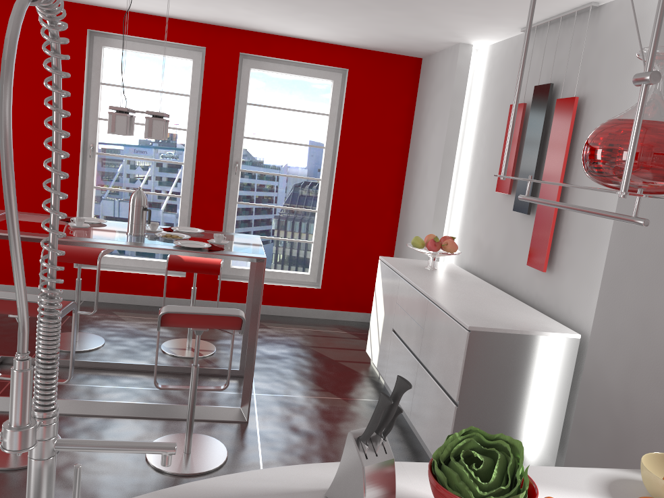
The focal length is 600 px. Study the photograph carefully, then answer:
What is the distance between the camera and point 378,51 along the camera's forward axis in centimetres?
556

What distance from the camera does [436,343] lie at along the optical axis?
131 inches

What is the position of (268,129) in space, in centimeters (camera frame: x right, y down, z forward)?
(-60, -113, 564)

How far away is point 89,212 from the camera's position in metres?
5.50

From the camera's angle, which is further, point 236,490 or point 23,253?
point 23,253

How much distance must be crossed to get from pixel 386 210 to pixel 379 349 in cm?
182

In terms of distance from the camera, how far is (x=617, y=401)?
8.29ft

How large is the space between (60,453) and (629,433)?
262 centimetres

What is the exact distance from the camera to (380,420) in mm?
1241

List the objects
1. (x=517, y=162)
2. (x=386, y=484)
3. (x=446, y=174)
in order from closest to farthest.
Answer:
(x=386, y=484), (x=517, y=162), (x=446, y=174)

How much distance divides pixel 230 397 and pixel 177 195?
2.41 metres

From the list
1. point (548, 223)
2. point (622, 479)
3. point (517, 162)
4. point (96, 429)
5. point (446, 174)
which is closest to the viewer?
point (622, 479)

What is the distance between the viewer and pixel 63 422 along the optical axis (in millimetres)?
3262

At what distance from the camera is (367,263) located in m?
5.91

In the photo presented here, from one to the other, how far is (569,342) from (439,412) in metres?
0.76

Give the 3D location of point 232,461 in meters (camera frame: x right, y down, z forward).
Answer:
(-0.51, 1.10, 3.09)

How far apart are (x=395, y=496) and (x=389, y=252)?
470 centimetres

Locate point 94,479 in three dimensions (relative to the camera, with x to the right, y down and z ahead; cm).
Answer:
(-111, 107, 278)

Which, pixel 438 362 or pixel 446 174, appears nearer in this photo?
pixel 438 362

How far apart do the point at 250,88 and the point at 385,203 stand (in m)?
1.68

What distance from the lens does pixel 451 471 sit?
1237 millimetres

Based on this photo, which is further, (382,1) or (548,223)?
(382,1)

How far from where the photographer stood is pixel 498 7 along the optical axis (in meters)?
3.58
